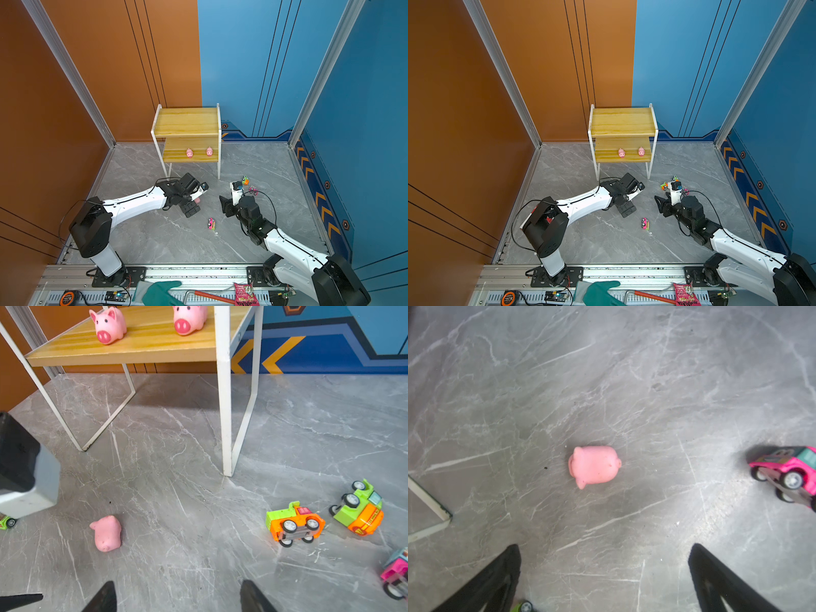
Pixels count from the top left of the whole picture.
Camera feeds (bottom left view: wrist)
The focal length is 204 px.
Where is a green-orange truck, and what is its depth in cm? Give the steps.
Location: (357, 509)
Edges: (345, 526), (377, 493)
Apparent span = sqrt((377 - 345)^2 + (526 - 493)^2) = 46 px
Physical span ≈ 4.5 cm
Distance from the camera = focal length * physical span / apparent span = 204 * 4.5 / 46 = 20.0 cm
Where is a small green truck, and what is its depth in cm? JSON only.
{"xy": [2, 521], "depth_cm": 30.2}
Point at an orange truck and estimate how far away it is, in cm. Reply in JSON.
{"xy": [295, 524], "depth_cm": 20.4}
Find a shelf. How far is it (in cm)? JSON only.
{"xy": [134, 348], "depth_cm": 21.5}
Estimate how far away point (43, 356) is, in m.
0.272
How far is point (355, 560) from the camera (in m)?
0.200
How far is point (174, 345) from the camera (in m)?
0.199
